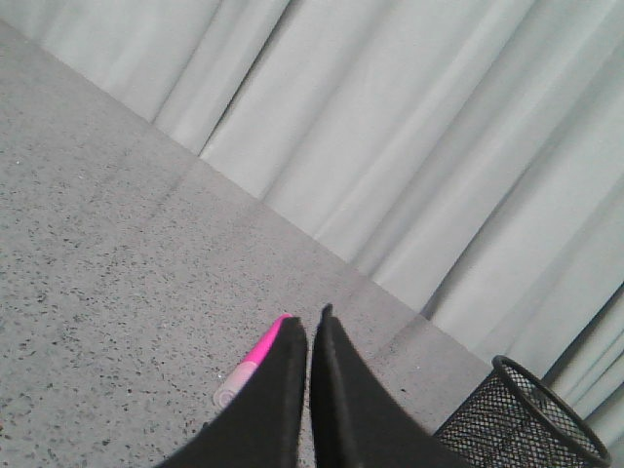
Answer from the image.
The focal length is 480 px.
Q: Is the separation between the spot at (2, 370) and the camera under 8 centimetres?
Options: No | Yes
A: No
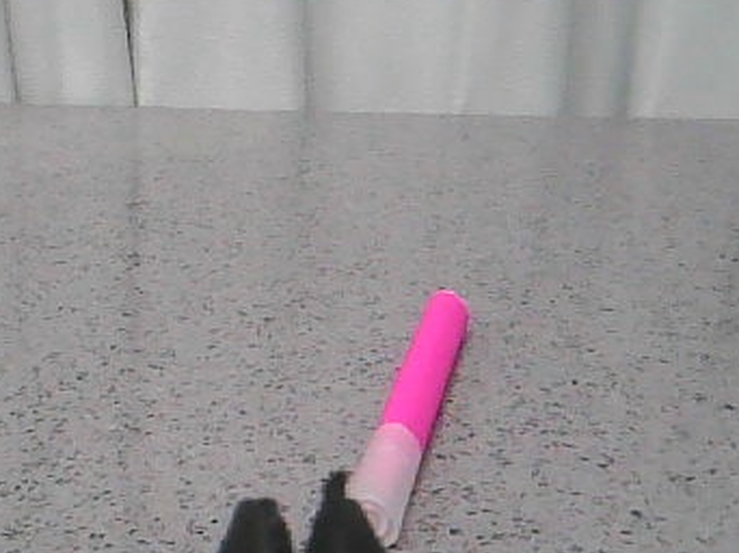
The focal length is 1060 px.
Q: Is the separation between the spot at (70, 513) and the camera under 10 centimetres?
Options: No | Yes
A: No
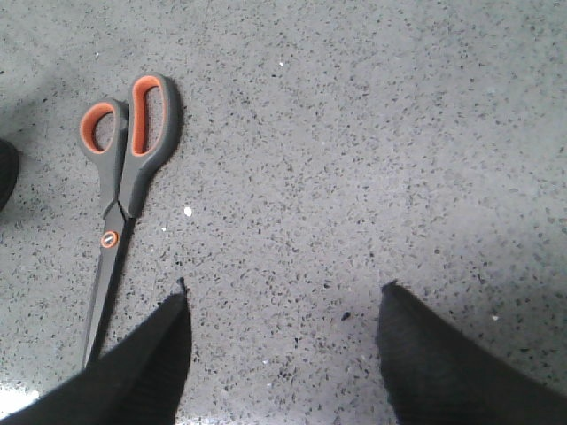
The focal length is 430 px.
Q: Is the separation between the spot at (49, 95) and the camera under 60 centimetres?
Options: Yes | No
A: Yes
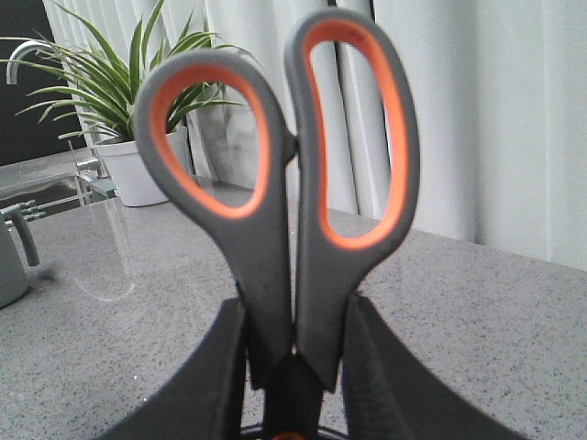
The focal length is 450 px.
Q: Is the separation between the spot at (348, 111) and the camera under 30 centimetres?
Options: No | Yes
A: No
